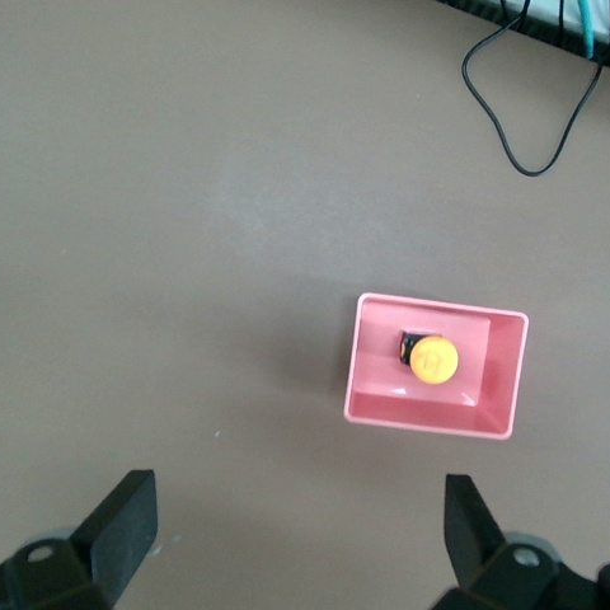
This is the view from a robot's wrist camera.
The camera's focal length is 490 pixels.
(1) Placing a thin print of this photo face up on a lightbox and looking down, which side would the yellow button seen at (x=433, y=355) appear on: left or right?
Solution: right
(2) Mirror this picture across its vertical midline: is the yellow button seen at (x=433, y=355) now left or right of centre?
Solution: left
